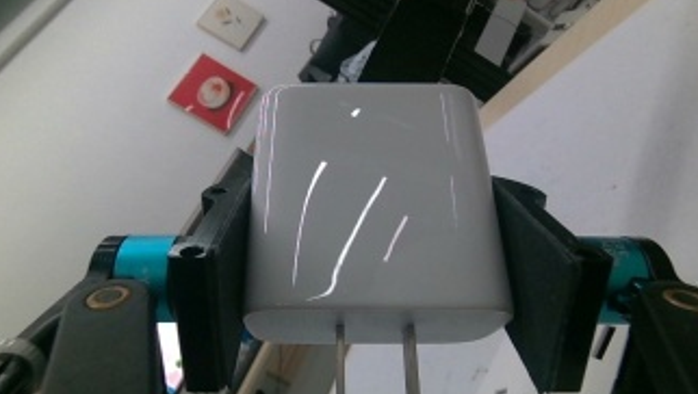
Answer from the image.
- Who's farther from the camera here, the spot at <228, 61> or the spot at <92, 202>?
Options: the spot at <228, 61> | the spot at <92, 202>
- the spot at <228, 61>
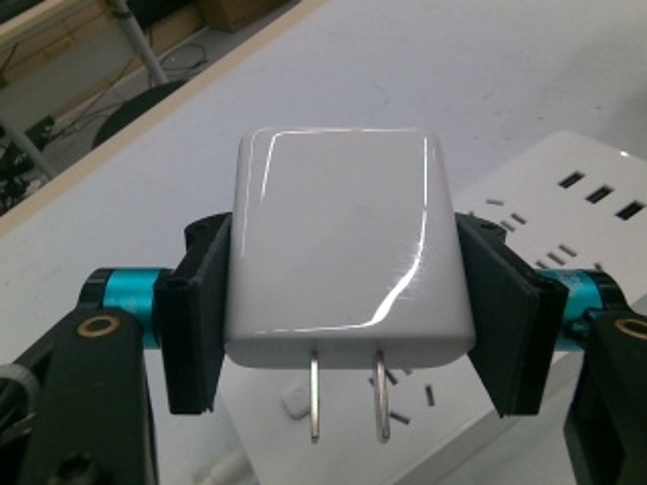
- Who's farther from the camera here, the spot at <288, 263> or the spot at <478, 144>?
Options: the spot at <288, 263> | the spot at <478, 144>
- the spot at <478, 144>
